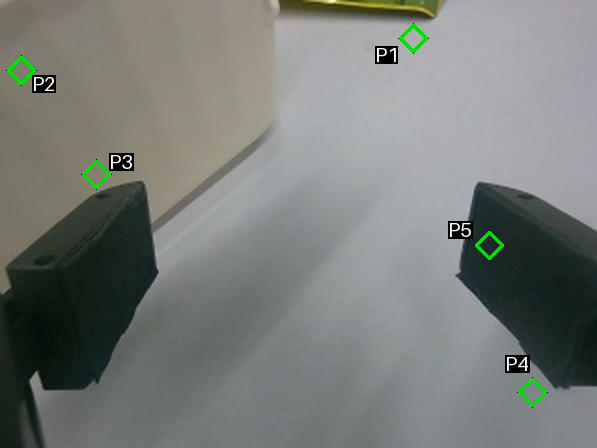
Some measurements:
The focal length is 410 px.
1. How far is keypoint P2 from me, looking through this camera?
about 0.078 meters
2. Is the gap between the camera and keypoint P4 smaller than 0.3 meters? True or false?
true
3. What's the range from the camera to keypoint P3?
about 0.110 meters
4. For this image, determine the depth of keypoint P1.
about 0.213 meters
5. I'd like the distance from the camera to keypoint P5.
about 0.092 meters
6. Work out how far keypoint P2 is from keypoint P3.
about 0.036 meters
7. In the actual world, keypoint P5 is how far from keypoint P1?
about 0.159 meters
